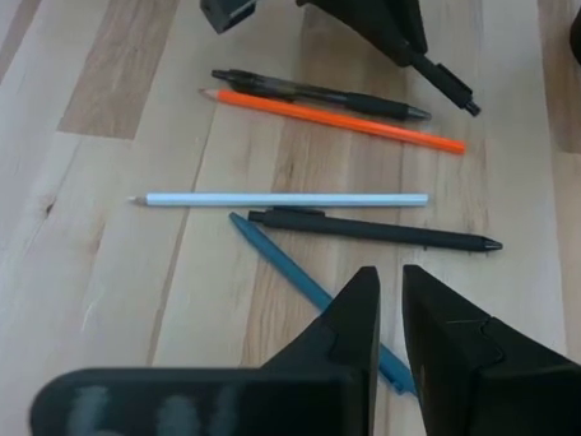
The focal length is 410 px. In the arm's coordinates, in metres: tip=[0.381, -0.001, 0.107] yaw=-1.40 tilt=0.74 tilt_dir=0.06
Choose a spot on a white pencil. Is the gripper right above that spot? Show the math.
White pencil: at (286, 200)
Where the gripper would land: (348, 326)
Offset right in the image ≈ -0.037 m
Offset up in the image ≈ 0.070 m
Image right, in the arm's axes = (cos(yaw), sin(yaw)) = (cos(-1.40), sin(-1.40)) = (0.170, -0.985)
Image up, in the arm's axes = (-sin(yaw), cos(yaw)) = (0.985, 0.170)
Move = offset right · image right + offset up · image up = -0.037 · (0.170, -0.985) + 0.070 · (0.985, 0.170) = (0.063, 0.048) m
Target = tip + move = (0.381, -0.001) + (0.063, 0.048) = (0.444, 0.047) m
Distance to move = √(0.063² + 0.048²) = 0.079 m
Lined up (within 0.02 m)? 0.079 ≥ 0.02, so no
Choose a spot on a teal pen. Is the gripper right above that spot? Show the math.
Teal pen: at (292, 272)
Where the gripper would land: (348, 326)
Offset right in the image ≈ -0.031 m
Offset up in the image ≈ 0.028 m
Image right, in the arm's axes = (cos(yaw), sin(yaw)) = (cos(-1.40), sin(-1.40)) = (0.170, -0.985)
Image up, in the arm's axes = (-sin(yaw), cos(yaw)) = (0.985, 0.170)
Move = offset right · image right + offset up · image up = -0.031 · (0.170, -0.985) + 0.028 · (0.985, 0.170) = (0.022, 0.035) m
Target = tip + move = (0.381, -0.001) + (0.022, 0.035) = (0.403, 0.034) m
Distance to move = √(0.022² + 0.035²) = 0.041 m
Lined up (within 0.02 m)? 0.041 ≥ 0.02, so no
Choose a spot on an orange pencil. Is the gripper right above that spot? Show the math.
Orange pencil: at (349, 119)
Where the gripper would land: (348, 326)
Offset right in the image ≈ 0.001 m
Offset up in the image ≈ 0.127 m
Image right, in the arm's axes = (cos(yaw), sin(yaw)) = (cos(-1.40), sin(-1.40)) = (0.170, -0.985)
Image up, in the arm's axes = (-sin(yaw), cos(yaw)) = (0.985, 0.170)
Move = offset right · image right + offset up · image up = 0.001 · (0.170, -0.985) + 0.127 · (0.985, 0.170) = (0.125, 0.021) m
Target = tip + move = (0.381, -0.001) + (0.125, 0.021) = (0.506, 0.020) m
Distance to move = √(0.125² + 0.021²) = 0.127 m
Lined up (within 0.02 m)? 0.127 ≥ 0.02, so no
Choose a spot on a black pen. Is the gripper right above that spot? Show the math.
Black pen: at (319, 96)
Where the gripper would land: (348, 326)
Offset right in the image ≈ -0.020 m
Offset up in the image ≈ 0.143 m
Image right, in the arm's axes = (cos(yaw), sin(yaw)) = (cos(-1.40), sin(-1.40)) = (0.170, -0.985)
Image up, in the arm's axes = (-sin(yaw), cos(yaw)) = (0.985, 0.170)
Move = offset right · image right + offset up · image up = -0.020 · (0.170, -0.985) + 0.143 · (0.985, 0.170) = (0.137, 0.044) m
Target = tip + move = (0.381, -0.001) + (0.137, 0.044) = (0.518, 0.043) m
Distance to move = √(0.137² + 0.044²) = 0.144 m
Lined up (within 0.02 m)? 0.144 ≥ 0.02, so no
